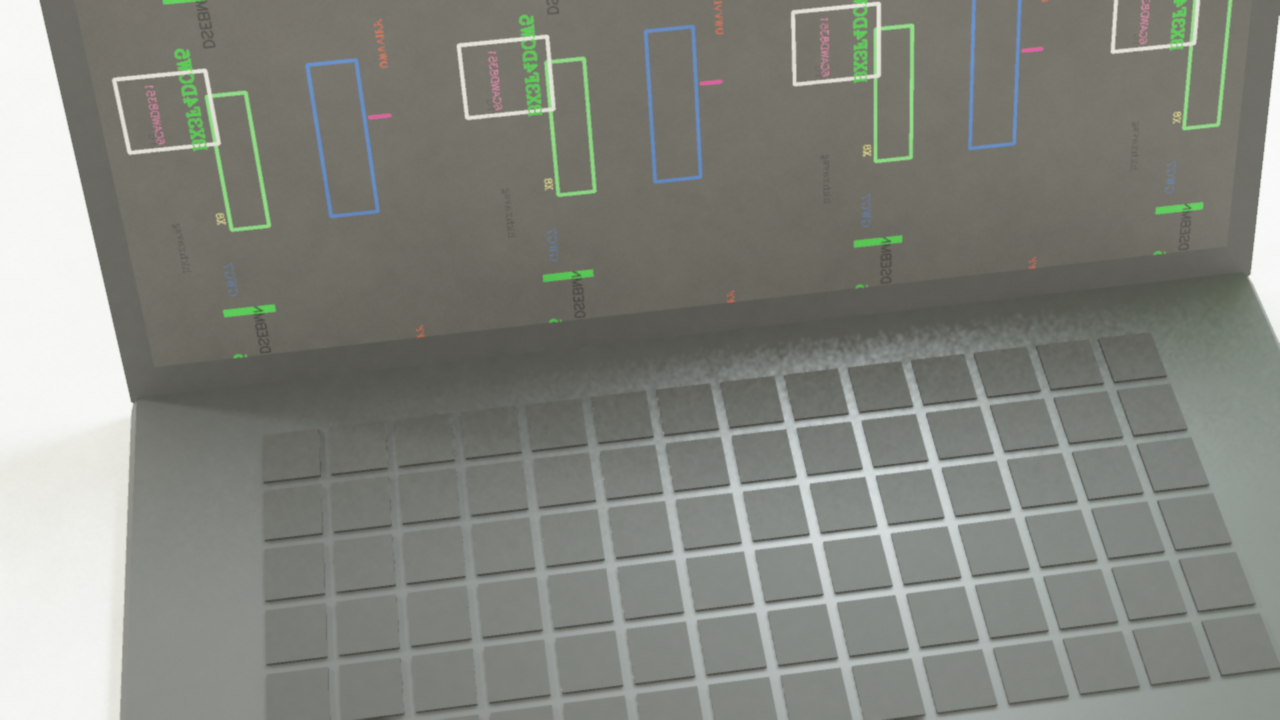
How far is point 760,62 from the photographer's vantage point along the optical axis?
49.2 centimetres

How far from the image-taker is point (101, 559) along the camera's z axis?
0.498m

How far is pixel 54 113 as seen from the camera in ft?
1.971

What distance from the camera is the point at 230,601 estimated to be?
1.563 ft

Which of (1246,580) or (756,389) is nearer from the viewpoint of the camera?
(1246,580)

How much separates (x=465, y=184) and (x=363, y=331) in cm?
5.4

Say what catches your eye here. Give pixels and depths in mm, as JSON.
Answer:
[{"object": "laptop", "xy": [687, 356], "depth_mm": 524}]

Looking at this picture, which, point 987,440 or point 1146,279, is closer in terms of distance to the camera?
point 987,440

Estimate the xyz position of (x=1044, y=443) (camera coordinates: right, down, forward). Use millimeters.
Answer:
(115, 24, 505)

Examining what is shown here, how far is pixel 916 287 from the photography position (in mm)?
531

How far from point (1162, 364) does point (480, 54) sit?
8.59 inches

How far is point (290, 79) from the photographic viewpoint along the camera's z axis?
47.8cm

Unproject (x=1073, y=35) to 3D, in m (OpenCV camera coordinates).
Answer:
(0.122, -0.092, 0.500)

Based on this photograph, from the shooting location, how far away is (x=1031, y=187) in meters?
0.520

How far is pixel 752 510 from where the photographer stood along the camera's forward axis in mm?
492

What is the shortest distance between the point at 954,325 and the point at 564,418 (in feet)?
0.397

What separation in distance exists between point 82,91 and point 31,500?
12.1cm
